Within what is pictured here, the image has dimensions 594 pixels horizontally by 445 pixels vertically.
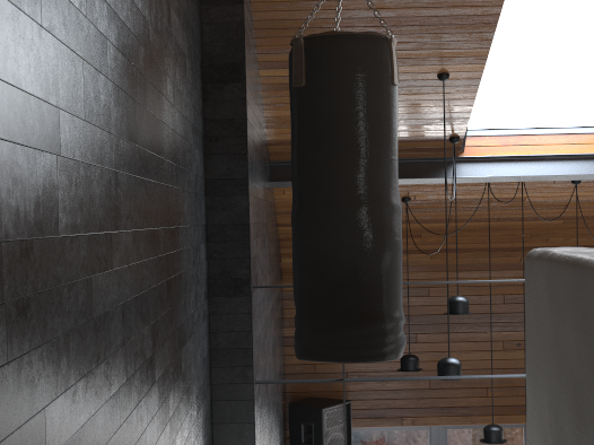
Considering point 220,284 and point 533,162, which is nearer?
point 220,284

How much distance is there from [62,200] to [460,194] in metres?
6.48

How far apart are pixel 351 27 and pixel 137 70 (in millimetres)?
3171

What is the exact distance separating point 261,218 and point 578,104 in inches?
108

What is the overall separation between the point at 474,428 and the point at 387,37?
6810 mm

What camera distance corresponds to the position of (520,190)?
7.92m

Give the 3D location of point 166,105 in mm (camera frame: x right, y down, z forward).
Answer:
(-432, -387, 3337)

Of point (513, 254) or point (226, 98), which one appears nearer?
point (226, 98)

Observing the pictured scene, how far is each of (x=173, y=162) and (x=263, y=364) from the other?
2533 mm

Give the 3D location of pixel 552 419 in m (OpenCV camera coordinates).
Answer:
(0.84, 0.65, 3.27)

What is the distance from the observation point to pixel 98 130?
2101 millimetres

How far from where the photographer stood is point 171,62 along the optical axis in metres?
3.51

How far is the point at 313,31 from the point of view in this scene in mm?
5713

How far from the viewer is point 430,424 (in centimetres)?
953

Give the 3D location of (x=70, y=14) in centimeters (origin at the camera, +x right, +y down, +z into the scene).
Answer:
(-41, -38, 185)

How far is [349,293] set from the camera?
12.4 ft

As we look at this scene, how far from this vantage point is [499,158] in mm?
7344

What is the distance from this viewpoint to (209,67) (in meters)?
4.89

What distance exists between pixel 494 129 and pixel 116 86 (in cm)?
540

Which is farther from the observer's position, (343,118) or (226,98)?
(226,98)

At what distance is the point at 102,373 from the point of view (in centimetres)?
206

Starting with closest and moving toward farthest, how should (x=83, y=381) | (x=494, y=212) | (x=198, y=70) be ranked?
(x=83, y=381)
(x=198, y=70)
(x=494, y=212)

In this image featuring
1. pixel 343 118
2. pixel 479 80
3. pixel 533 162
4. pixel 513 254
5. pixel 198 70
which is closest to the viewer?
pixel 343 118
